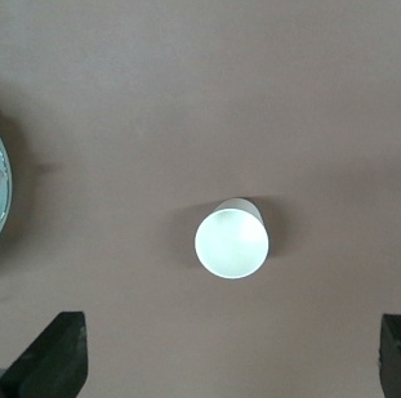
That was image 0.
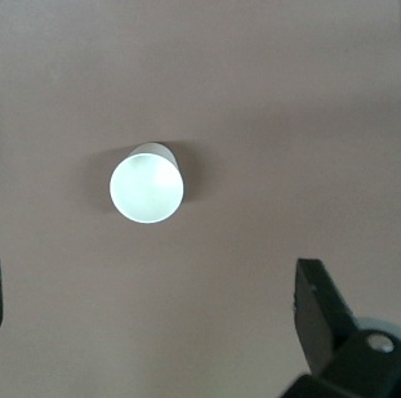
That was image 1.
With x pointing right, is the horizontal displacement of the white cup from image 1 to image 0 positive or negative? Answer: positive
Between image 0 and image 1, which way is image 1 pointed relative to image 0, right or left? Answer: right
